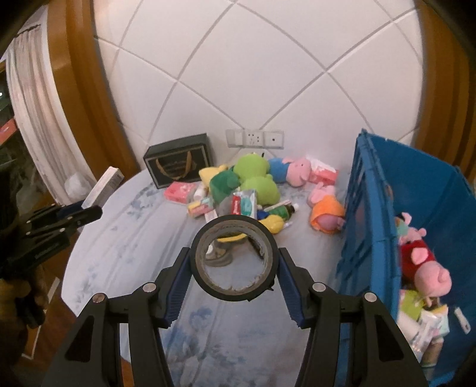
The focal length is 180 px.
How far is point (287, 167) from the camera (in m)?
0.656
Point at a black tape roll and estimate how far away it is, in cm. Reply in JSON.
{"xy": [230, 223], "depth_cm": 11.5}
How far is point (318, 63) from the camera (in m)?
0.425
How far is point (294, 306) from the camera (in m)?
0.072
